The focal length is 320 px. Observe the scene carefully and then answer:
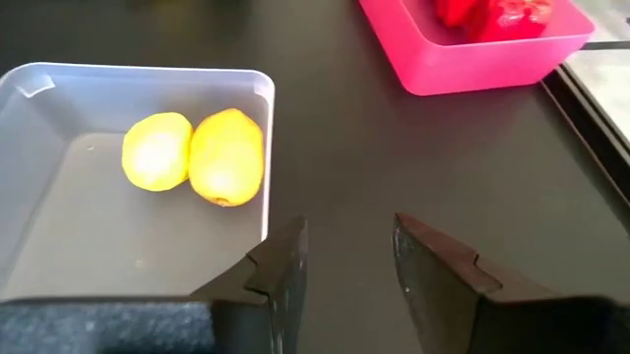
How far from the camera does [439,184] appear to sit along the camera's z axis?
282 millimetres

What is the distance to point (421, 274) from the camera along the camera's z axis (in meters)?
0.081

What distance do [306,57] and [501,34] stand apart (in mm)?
204

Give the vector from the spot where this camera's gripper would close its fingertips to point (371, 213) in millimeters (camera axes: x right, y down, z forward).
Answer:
(36, 12, 153)

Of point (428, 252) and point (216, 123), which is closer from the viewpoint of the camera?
point (428, 252)

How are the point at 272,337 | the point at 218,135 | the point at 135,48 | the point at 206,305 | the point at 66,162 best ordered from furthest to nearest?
the point at 135,48 > the point at 66,162 > the point at 218,135 > the point at 272,337 > the point at 206,305

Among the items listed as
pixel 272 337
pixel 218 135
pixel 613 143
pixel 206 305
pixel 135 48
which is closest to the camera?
pixel 206 305

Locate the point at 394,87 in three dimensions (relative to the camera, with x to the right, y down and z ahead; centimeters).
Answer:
(8.5, -9.6, 34.2)

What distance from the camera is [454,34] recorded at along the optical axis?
39.2cm

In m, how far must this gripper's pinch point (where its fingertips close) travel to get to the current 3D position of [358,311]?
0.137

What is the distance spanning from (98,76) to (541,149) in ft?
1.290

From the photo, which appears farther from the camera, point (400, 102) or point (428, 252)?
point (400, 102)

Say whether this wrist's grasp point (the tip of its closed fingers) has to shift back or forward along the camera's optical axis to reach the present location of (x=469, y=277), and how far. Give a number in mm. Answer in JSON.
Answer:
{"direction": "back", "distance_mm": 46}

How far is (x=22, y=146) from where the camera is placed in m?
0.229

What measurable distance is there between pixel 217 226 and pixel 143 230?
54 mm

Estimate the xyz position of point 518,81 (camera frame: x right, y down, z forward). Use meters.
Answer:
(0.221, -0.104, 0.345)

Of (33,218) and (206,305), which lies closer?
(206,305)

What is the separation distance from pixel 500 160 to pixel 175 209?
0.291 metres

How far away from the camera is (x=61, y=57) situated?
330 mm

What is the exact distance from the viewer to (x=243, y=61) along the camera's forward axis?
34.8cm

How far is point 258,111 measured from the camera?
0.860 feet

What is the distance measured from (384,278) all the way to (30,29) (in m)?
0.449

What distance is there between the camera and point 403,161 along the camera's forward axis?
0.292 meters

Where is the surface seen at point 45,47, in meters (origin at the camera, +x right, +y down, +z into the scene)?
(-0.285, -0.137, 0.337)

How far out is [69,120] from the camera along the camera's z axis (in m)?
0.262

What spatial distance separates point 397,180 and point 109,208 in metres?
0.234

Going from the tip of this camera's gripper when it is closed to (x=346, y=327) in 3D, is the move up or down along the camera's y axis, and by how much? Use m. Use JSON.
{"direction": "down", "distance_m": 0.084}
